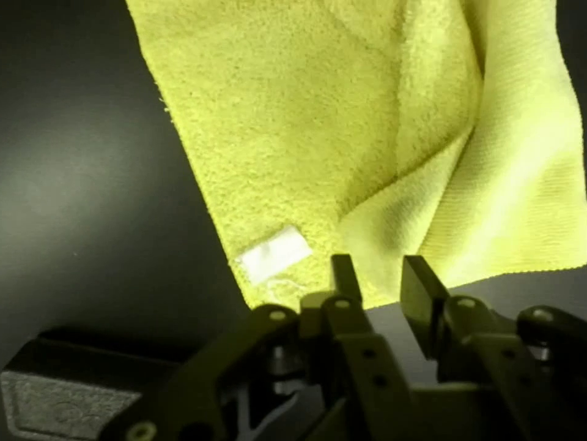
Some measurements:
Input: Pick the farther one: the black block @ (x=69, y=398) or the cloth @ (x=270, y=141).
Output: black block
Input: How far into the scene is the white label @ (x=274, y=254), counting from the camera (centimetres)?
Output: 21.8
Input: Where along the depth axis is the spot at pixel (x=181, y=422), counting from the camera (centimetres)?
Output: 8.3
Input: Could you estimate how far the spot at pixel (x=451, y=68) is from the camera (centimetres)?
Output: 18.5
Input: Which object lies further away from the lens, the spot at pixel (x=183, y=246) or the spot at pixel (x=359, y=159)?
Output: spot at pixel (x=183, y=246)
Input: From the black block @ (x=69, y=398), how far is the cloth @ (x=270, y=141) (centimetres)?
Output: 19.1
